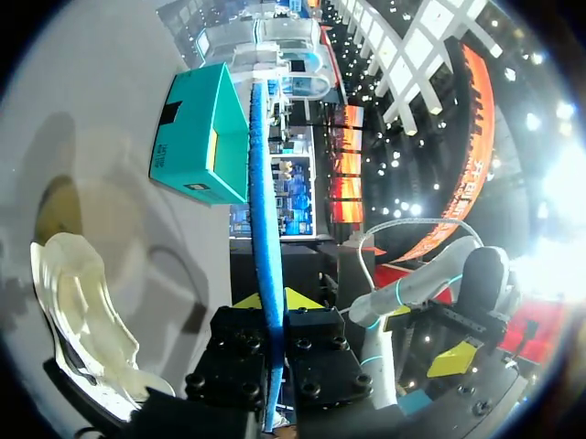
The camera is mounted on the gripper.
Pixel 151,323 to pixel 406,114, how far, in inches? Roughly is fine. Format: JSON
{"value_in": 233}

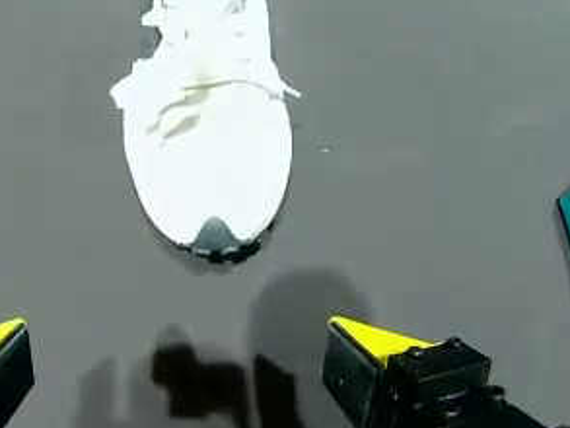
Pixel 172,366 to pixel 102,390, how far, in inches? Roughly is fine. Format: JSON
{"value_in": 2}

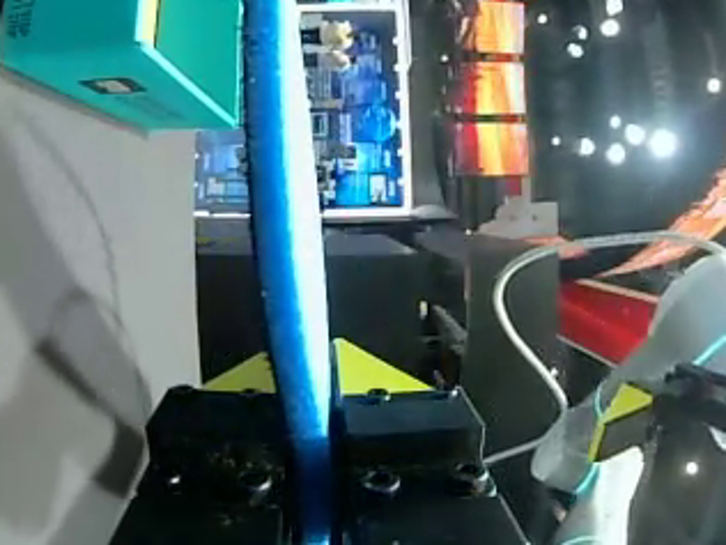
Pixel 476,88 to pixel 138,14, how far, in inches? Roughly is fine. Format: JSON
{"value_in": 248}

